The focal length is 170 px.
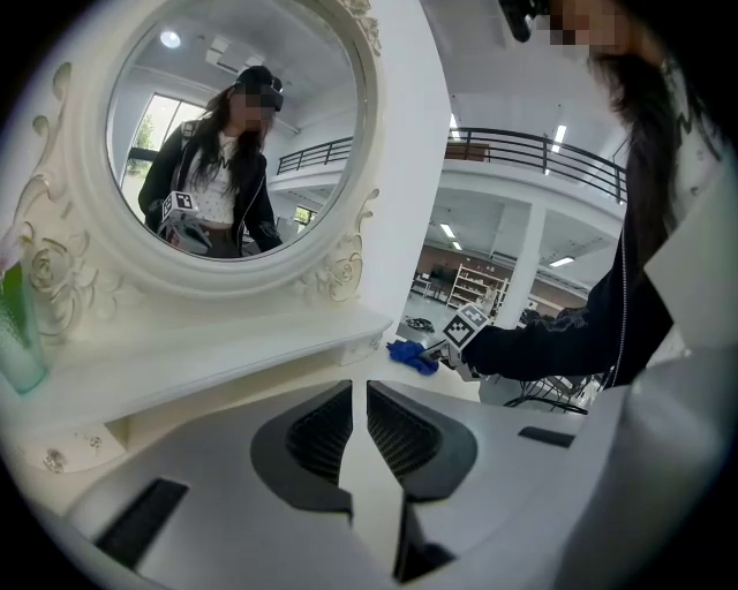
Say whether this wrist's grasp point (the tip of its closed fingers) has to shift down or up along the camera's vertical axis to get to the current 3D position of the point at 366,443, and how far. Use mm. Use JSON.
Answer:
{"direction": "down", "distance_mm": 167}

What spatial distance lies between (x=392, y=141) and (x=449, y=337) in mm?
524

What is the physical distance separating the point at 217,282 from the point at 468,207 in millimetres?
4142

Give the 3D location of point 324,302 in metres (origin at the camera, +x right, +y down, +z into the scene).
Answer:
(-0.101, 0.021, 0.410)

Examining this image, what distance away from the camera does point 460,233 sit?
395.1 cm

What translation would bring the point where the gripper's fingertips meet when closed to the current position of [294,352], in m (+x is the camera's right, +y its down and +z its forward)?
(-0.113, 0.032, 0.126)

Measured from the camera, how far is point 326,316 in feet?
1.262

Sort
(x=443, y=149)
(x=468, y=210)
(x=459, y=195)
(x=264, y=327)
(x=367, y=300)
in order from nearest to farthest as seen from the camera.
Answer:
1. (x=264, y=327)
2. (x=367, y=300)
3. (x=443, y=149)
4. (x=459, y=195)
5. (x=468, y=210)

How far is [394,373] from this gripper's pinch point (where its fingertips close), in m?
0.324

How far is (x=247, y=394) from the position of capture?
0.726 ft

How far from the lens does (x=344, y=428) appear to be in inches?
3.71

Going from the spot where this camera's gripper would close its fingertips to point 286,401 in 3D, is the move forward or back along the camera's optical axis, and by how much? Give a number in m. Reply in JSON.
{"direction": "back", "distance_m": 0.034}

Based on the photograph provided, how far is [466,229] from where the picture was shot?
3.882m

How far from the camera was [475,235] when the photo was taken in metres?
3.815

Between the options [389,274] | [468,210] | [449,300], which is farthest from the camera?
[449,300]

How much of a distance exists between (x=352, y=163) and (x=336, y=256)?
22.4cm

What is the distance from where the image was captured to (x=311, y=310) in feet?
1.258

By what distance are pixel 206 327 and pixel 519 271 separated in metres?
2.812

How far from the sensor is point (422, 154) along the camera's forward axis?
0.564 metres

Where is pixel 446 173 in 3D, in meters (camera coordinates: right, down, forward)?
(1.306, -1.962, 2.352)

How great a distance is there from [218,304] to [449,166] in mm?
3282

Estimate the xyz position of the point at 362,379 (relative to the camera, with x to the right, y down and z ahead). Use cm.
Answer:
(-0.8, 18.3, 34.8)

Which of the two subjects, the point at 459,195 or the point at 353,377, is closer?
the point at 353,377

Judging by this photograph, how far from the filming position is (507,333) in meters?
0.309

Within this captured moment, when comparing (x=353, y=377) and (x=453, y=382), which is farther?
(x=453, y=382)

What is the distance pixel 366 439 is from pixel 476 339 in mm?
281

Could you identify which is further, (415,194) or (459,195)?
(459,195)
